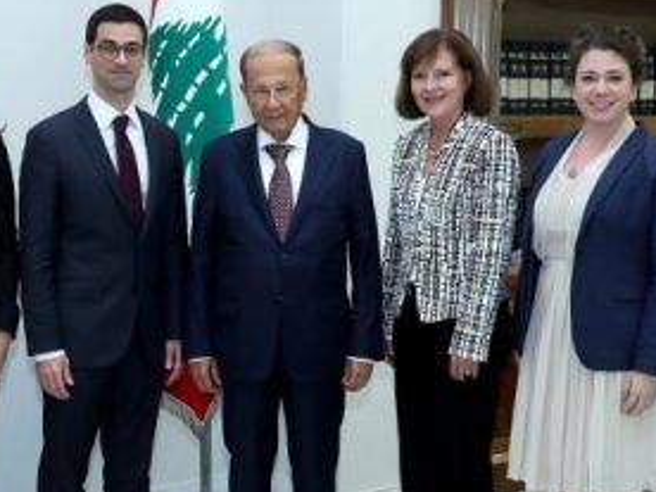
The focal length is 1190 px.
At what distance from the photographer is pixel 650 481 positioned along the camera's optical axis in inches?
107

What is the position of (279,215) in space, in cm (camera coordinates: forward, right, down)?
(281, -12, -7)

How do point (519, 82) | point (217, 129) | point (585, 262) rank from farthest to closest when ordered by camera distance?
point (519, 82) > point (217, 129) > point (585, 262)

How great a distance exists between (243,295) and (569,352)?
75cm

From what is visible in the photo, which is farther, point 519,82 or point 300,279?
point 519,82

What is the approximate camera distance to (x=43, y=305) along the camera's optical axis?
8.73 feet

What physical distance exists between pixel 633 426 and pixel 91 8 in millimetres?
1985

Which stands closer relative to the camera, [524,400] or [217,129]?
[524,400]

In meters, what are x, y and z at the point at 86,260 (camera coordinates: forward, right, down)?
(2.70, -0.55, 0.03)

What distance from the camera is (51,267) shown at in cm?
268

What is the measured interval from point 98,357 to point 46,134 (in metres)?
0.53

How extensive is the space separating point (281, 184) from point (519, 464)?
2.85 ft

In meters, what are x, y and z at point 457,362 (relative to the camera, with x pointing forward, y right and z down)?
(2.78, 0.30, 0.27)

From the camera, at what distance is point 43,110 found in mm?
3481

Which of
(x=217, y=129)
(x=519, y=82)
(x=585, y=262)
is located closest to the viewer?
(x=585, y=262)

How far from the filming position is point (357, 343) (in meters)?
2.85

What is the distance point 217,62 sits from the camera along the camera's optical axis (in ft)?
11.1

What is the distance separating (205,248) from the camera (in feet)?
9.35

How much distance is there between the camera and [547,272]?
2.75 metres

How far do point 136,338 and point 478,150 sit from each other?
91 cm

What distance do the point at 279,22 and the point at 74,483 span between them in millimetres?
1736

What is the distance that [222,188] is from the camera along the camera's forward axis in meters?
2.83
